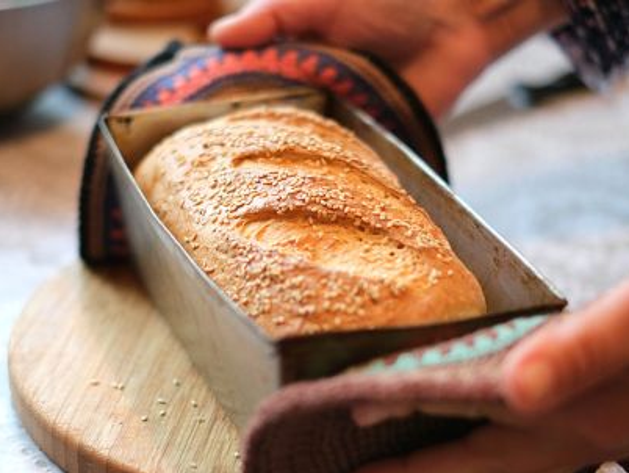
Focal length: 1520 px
Query: What distance is the round wooden cutting board at 125,403 from the camera at in centimetres?
Result: 67.2 centimetres
Query: Depth estimate for the baked bread loaf at 304,226, please. Measure in centimetres.
Result: 65.5 centimetres
Query: Estimate the distance between the camera and pixel 143,104. Measure in centimetres.
Result: 77.9 centimetres
Query: How far off is pixel 68,309 from whoever took this picture in centimetres?
Result: 74.3 centimetres
Query: Is pixel 618,177 nearer than 60 centimetres to the camera or not? True or false?
Result: False
Query: Estimate how far from the lens pixel 617,191 is. Measure in centimetres.
Result: 94.9 centimetres
